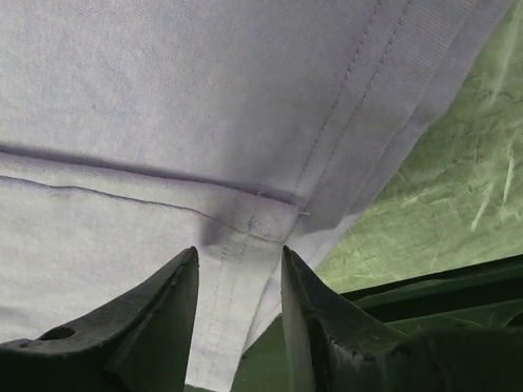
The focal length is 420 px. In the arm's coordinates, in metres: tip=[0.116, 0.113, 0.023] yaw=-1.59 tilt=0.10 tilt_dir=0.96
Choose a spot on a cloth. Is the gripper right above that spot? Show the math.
Cloth: pixel (114, 113)
Going straight down, the gripper lands at: (243, 225)
Offset right in the picture: about -0.039 m
Offset up in the picture: about 0.049 m
Picture right, in the arm's axes = (cos(yaw), sin(yaw)) = (cos(-1.59), sin(-1.59)) = (-0.019, -1.000)
Picture up, in the arm's axes = (-sin(yaw), cos(yaw)) = (1.000, -0.019)
Move = offset right * picture right + offset up * picture up = -0.039 * (-0.019, -1.000) + 0.049 * (1.000, -0.019) = (0.050, 0.038) m
New position = tip + move = (0.116, 0.113) + (0.050, 0.038) = (0.166, 0.151) m
Length of the move = sqrt(0.050^2 + 0.038^2) = 0.063 m
Lined up (within 0.02 m)? 0.063 >= 0.02, so no
